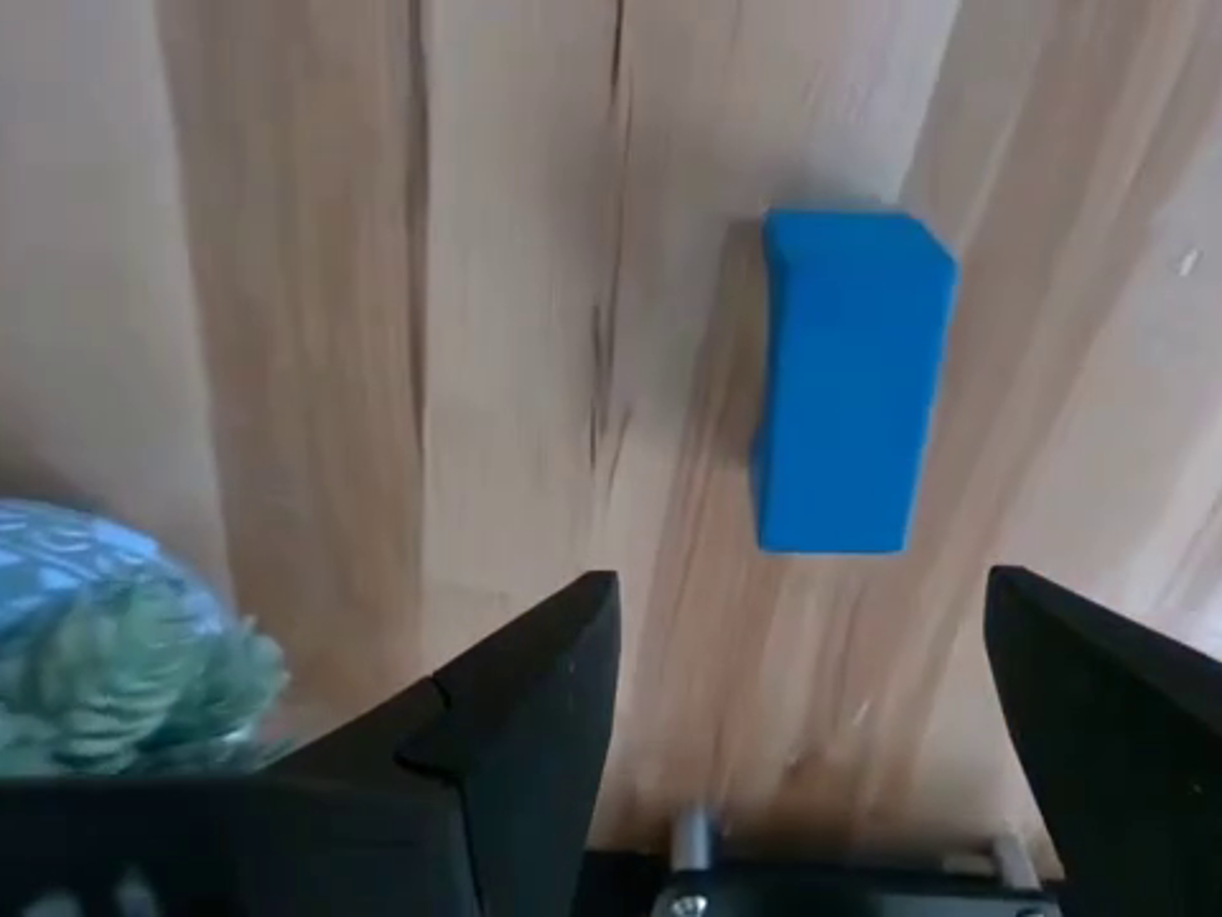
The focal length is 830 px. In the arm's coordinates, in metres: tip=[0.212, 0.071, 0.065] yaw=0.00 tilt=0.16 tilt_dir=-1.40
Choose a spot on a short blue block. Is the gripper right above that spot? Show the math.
Short blue block: at (851, 378)
Spot straight below the gripper: (785, 430)
Gap right in the picture ≈ 0.011 m
Gap up in the picture ≈ 0.010 m
Picture right, in the arm's axes = (cos(yaw), sin(yaw)) = (cos(0.00), sin(0.00)) = (1.000, 0.000)
Picture up, in the arm's axes = (-sin(yaw), cos(yaw)) = (0.000, 1.000)
Move = gap right × picture right + gap up × picture up = 0.011 × (1.000, 0.000) + 0.010 × (0.000, 1.000) = (0.011, 0.010) m
Target = tip + move = (0.212, 0.071) + (0.011, 0.010) = (0.223, 0.081) m
Distance to move = √(0.011² + 0.010²) = 0.015 m
Lined up (within 0.02 m)? 0.015 < 0.02, so yes
